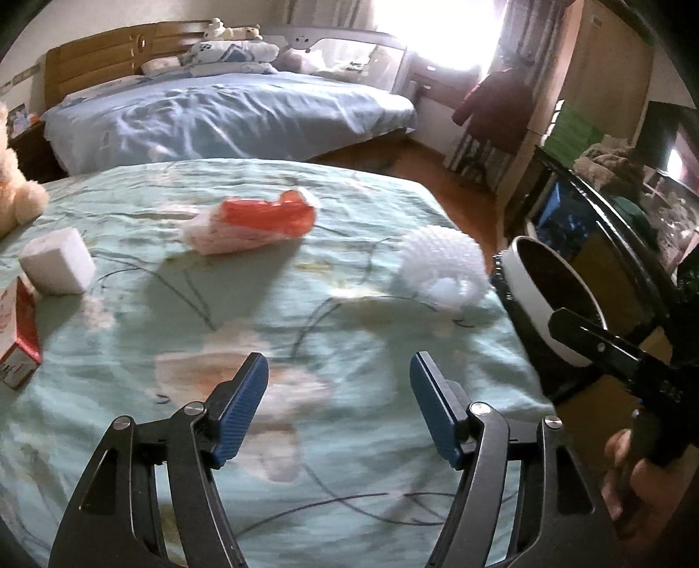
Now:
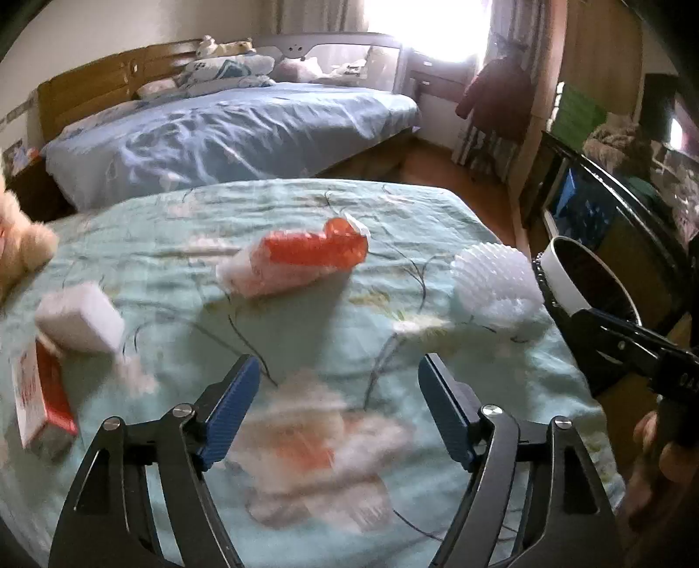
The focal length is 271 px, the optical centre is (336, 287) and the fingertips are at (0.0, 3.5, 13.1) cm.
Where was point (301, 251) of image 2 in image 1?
[254, 216]
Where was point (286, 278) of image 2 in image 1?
[238, 239]
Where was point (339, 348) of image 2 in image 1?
[275, 304]
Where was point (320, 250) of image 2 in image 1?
[271, 216]
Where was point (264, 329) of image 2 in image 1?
[213, 282]
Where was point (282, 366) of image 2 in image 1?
[222, 315]
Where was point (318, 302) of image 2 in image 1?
[265, 264]
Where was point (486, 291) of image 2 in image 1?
[426, 269]
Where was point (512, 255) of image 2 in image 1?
[459, 238]
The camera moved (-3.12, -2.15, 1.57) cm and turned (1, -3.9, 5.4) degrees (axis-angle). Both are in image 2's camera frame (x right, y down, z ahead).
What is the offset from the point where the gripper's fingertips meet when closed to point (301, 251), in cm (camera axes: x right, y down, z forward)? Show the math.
In image 1: (254, 216)
Lens distortion: too large to triangulate
Estimated depth: about 19.2 cm
Right of the camera = (x - centre x) * depth / focal length = (301 - 336) * 19.2 / 271 = -2.5 cm
Down from the camera = (y - centre y) * depth / focal length = (251 - 287) * 19.2 / 271 = -2.6 cm
From the fingertips = (right, down, depth) - fingertips = (-2.5, -2.6, 19.2) - (0.0, 3.5, 13.1) = (-2.5, -6.1, 6.1) cm
If I closed now, would that point be between the fingertips? no
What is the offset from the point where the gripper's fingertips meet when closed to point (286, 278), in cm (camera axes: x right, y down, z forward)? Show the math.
In image 1: (238, 239)
Lens distortion: too large to triangulate
Estimated depth: about 19.7 cm
Right of the camera = (x - centre x) * depth / focal length = (286 - 336) * 19.7 / 271 = -3.6 cm
Down from the camera = (y - centre y) * depth / focal length = (278 - 287) * 19.7 / 271 = -0.7 cm
From the fingertips = (right, down, depth) - fingertips = (-3.6, -0.7, 19.7) - (0.0, 3.5, 13.1) = (-3.6, -4.2, 6.6) cm
If I closed now, would that point be between the fingertips? no
